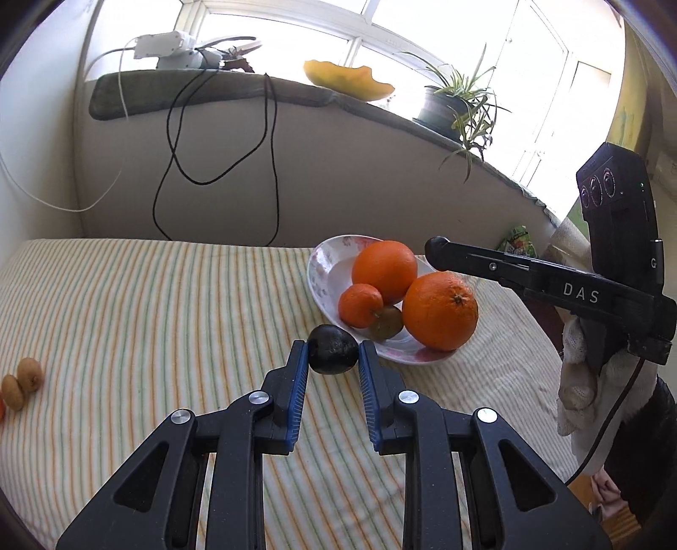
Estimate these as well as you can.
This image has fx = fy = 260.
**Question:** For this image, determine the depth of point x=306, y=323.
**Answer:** 233 mm.

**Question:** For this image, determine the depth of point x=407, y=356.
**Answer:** 206 mm.

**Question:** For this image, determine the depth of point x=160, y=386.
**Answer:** 142 mm.

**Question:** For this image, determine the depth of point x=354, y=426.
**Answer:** 172 mm.

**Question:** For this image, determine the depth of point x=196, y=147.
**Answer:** 336 mm.

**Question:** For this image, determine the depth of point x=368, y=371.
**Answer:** 92 mm.

